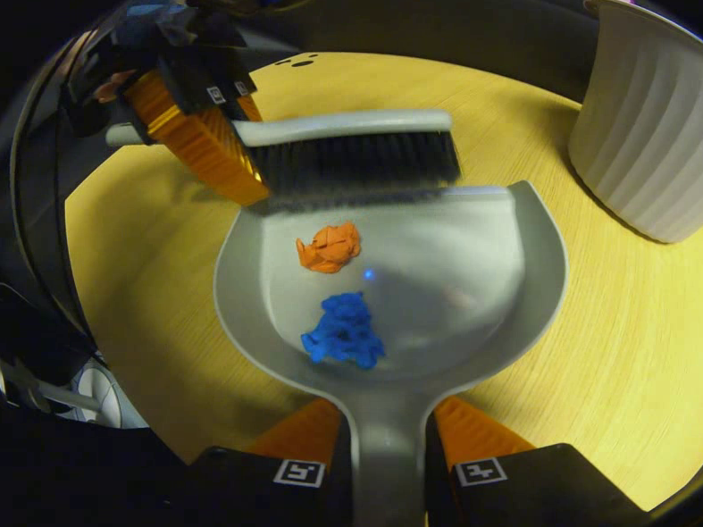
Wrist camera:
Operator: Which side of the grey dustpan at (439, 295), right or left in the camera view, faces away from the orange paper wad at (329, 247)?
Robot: right
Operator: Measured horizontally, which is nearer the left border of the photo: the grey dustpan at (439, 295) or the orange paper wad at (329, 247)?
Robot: the orange paper wad
